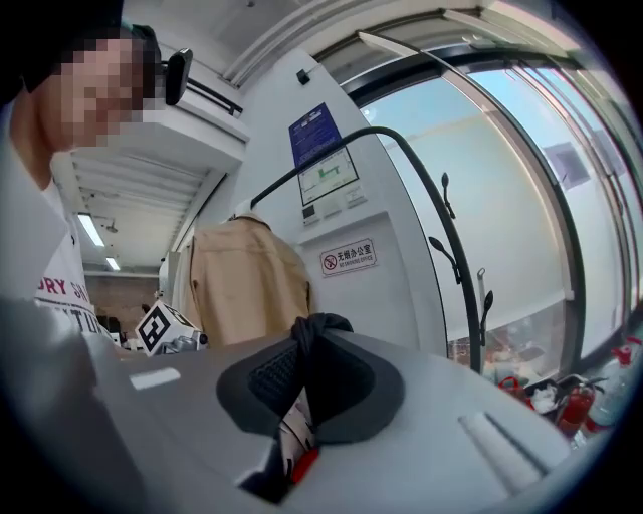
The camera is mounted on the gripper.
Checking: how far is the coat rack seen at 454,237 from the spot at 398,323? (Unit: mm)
384
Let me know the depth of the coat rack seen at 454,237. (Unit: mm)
262
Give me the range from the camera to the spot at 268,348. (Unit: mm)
79
